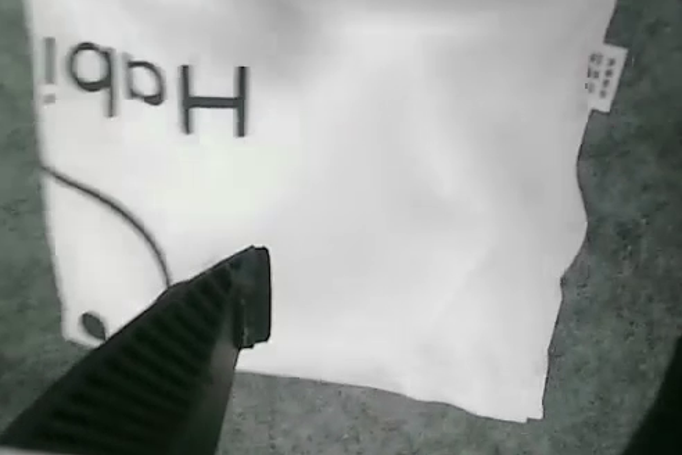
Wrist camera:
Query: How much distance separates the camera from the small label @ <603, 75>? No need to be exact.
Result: The small label @ <603, 75> is at a depth of 17 cm.
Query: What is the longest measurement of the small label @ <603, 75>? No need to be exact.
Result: In the real world, the longest dimension of the small label @ <603, 75> is about 2 cm.
